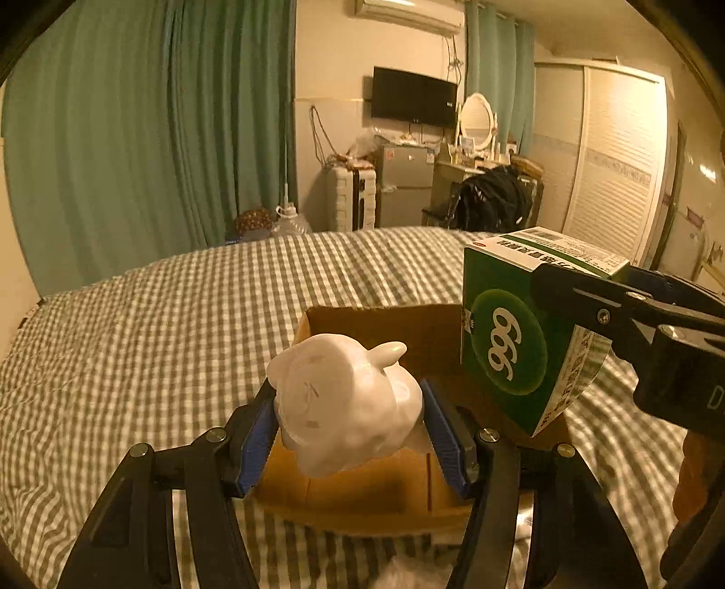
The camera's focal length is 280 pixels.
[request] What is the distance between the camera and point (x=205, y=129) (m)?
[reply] 1.521 m.
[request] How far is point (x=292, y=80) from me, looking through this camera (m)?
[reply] 1.473 m.
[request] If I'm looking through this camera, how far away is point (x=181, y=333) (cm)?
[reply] 37.2 cm.
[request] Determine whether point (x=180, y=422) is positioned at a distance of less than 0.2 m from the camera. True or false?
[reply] False.
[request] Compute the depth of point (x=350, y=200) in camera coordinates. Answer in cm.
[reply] 169.1 cm.
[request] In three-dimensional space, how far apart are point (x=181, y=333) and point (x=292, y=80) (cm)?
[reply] 202.3 cm.
